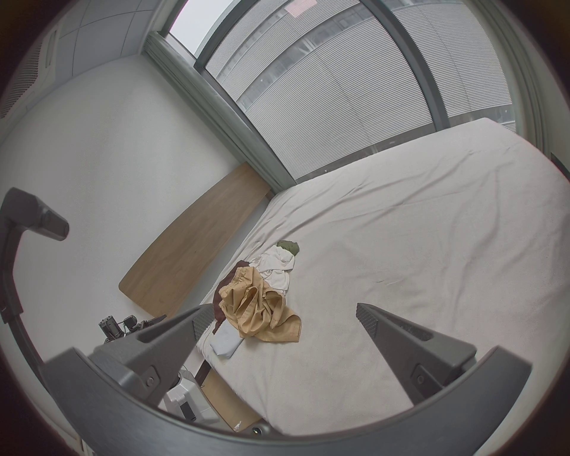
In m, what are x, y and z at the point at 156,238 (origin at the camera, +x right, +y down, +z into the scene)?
(-0.870, 0.064, 0.857)

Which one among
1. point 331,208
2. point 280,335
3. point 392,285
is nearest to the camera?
point 392,285

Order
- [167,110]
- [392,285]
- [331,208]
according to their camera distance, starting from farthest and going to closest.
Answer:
[167,110] > [331,208] > [392,285]

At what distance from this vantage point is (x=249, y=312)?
0.480m

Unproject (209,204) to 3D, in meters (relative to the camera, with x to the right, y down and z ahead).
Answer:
(-0.589, -0.193, 1.124)

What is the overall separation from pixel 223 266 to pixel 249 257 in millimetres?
356

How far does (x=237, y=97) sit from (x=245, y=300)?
1.670m

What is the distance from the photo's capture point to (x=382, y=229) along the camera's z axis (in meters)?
0.477

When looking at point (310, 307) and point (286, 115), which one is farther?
point (286, 115)

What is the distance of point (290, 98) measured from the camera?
3.382ft

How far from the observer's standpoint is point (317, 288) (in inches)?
19.17

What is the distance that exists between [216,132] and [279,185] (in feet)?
2.789

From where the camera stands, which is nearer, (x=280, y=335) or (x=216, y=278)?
(x=280, y=335)

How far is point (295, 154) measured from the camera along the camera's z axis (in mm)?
1373

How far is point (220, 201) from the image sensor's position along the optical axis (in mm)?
1197

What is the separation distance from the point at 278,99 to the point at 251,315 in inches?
59.55

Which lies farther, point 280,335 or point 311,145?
point 311,145

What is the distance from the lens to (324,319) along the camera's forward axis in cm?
39.0

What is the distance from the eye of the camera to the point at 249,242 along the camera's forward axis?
111.5cm

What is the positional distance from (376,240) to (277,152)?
1304 millimetres

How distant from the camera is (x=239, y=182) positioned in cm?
136.0

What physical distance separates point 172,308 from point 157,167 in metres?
1.021

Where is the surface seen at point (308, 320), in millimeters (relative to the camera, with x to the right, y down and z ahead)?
(72, 275, 419)
